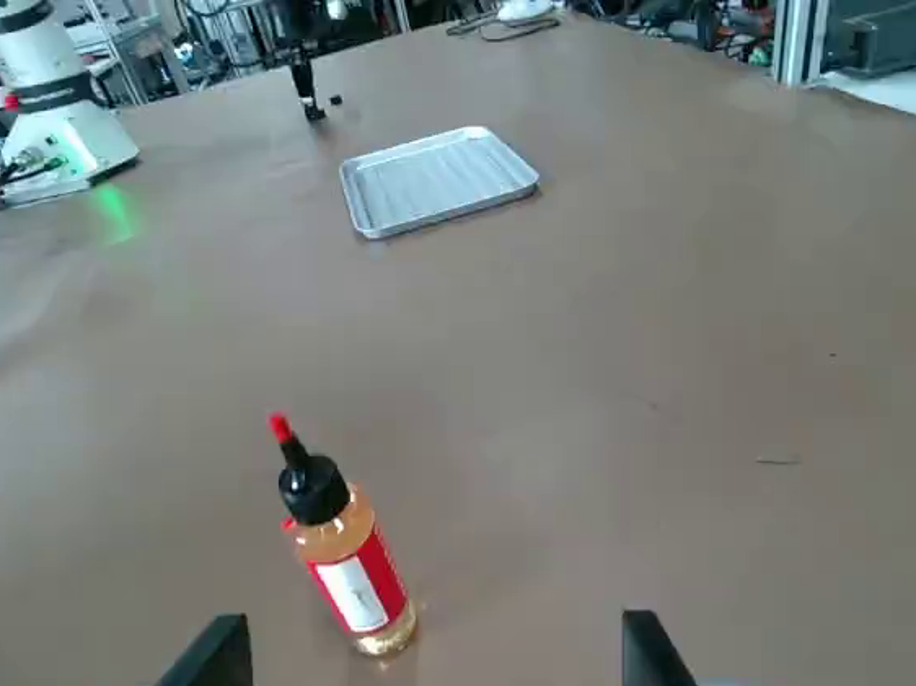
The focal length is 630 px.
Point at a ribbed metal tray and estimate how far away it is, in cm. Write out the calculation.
Position in the image: (439, 178)
Endpoints: (347, 204), (518, 155)
Apparent size = √((518 - 347)² + (204 - 155)²) = 178 px
True size ≈ 20.1 cm
Distance from the camera = focal length · true size / apparent size = 630 · 20.1 / 178 = 71.1 cm
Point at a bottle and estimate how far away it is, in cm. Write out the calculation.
Position in the image: (331, 528)
Endpoints: (295, 553), (373, 514)
Apparent size = √((373 - 295)² + (553 - 514)²) = 87 px
True size ≈ 3.2 cm
Distance from the camera = focal length · true size / apparent size = 630 · 3.2 / 87 = 23.2 cm
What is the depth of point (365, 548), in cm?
24.3
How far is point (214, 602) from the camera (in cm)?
32.1
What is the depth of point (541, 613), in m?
0.28
